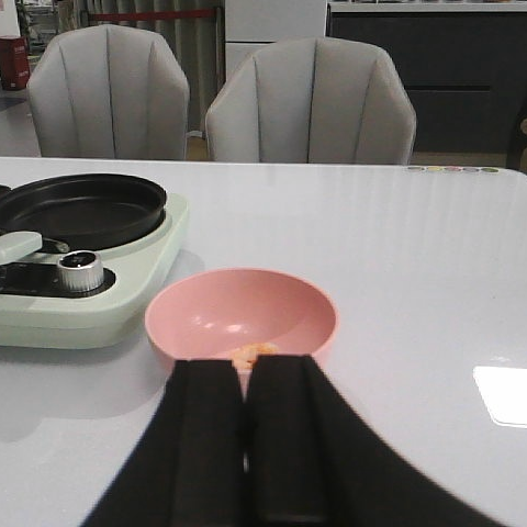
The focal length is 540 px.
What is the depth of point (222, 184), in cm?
80.4
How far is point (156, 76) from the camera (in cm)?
169.4
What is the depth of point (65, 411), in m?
0.371
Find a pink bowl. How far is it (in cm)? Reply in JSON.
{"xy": [211, 313], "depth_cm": 42.0}
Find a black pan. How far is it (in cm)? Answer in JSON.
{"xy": [85, 211], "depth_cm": 55.6}
